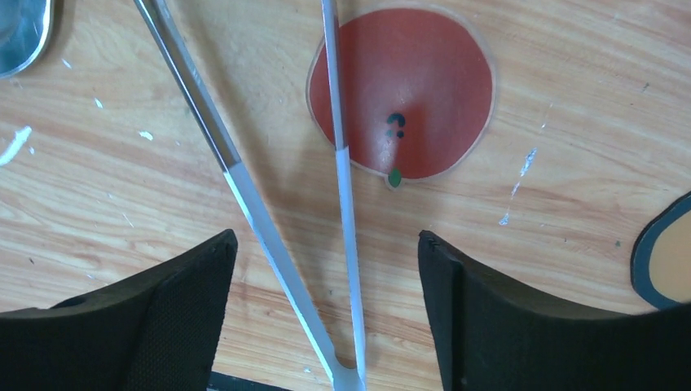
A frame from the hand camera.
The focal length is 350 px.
| camera depth of pixel (671, 285) (millimeters) | 195 |
| nearer the camera, pixel (410, 322) or pixel (62, 30) | pixel (62, 30) |
| depth reading for pixel (403, 310) (millimeters) | 203 |
| estimated depth of pixel (126, 239) (millimeters) | 192 |
| pixel (410, 322) to pixel (62, 30) dist (millimeters) | 230 |
| camera range to pixel (473, 61) (millimeters) | 161 |
| pixel (126, 239) to pixel (626, 129) straight line (millimeters) | 265 |
| depth reading for pixel (626, 129) (millimeters) | 170 |
